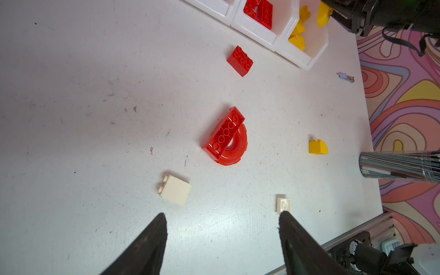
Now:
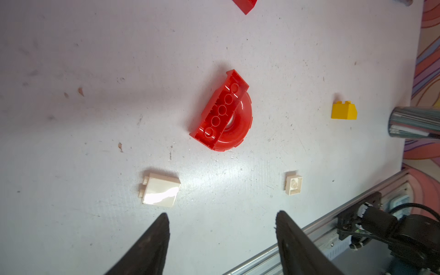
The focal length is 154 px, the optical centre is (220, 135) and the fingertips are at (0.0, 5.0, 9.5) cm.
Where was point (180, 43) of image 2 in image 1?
[200, 88]
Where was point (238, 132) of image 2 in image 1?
[237, 152]
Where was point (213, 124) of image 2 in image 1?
[219, 141]
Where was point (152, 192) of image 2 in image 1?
[168, 190]
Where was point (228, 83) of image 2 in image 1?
[230, 115]
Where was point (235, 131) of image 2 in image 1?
[234, 150]
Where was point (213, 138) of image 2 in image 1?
[218, 153]
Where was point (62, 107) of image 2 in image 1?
[121, 117]
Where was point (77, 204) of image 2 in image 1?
[110, 191]
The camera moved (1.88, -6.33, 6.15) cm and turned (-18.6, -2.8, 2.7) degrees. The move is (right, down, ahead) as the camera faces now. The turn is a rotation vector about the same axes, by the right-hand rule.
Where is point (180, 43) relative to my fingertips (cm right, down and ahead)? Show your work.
Same point in image 1: (200, 88)
Lens distortion: small
Without the rotation = (200, 88) rotated by (18.6, 2.8, -2.7) degrees = (201, 26)
Shift in x = 201 - 180 = 21 px
Pixels from centre = 201 - 220 = -19 px
Depth = (focal length * move right - pixels from centre * move ahead) / shift = (154 * 1.88 - (-19) * 6.15) / 21 = (289.52 - (-116.85)) / 21 = 406.37 / 21 = 19.4 cm
Right of the camera: about -5.1 cm
Down from the camera: about -10.8 cm
From the fingertips = (right, down, depth) - fingertips = (-5.1, -10.8, 19.4) - (0.0, 5.0, 9.5) = (-5.1, -15.8, 9.9) cm
Would closing now pinch that exact spot? no
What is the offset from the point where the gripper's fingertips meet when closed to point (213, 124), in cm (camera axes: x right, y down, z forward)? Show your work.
Same point in image 1: (219, 141)
Lens distortion: small
Without the rotation = (219, 141) rotated by (18.6, 2.8, -2.7) degrees = (226, 90)
Shift in y = 90 - 124 = -34 px
Pixels from centre = 90 - 135 = -45 px
Depth = (focal length * move down - pixels from centre * move ahead) / shift = (154 * (-6.33) - (-45) * 6.15) / (-34) = (-974.82 - (-276.75)) / (-34) = -698.07 / (-34) = 20.5 cm
Right of the camera: about -1.0 cm
Down from the camera: about -1.3 cm
From the fingertips = (right, down, depth) - fingertips = (-1.0, -1.3, 20.5) - (0.0, 5.0, 9.5) = (-1.0, -6.3, 11.0) cm
Would closing now pinch that exact spot? no
